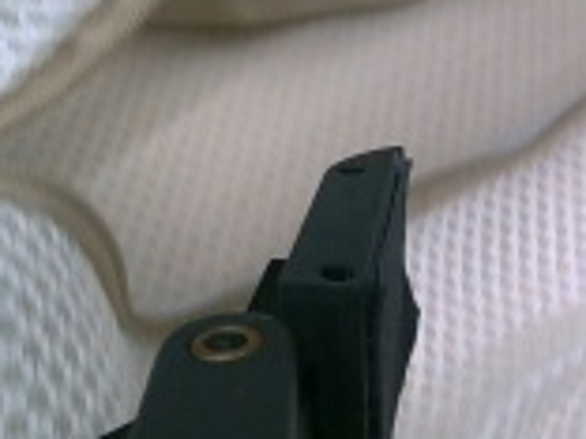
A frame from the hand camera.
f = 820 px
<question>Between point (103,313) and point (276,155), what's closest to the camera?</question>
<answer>point (103,313)</answer>
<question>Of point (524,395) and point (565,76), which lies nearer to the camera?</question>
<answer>point (524,395)</answer>
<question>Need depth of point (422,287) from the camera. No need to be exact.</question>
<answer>approximately 168 millimeters</answer>
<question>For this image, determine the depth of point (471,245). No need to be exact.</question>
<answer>approximately 171 millimeters</answer>
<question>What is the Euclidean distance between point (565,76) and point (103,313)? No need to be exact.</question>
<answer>approximately 114 millimeters</answer>
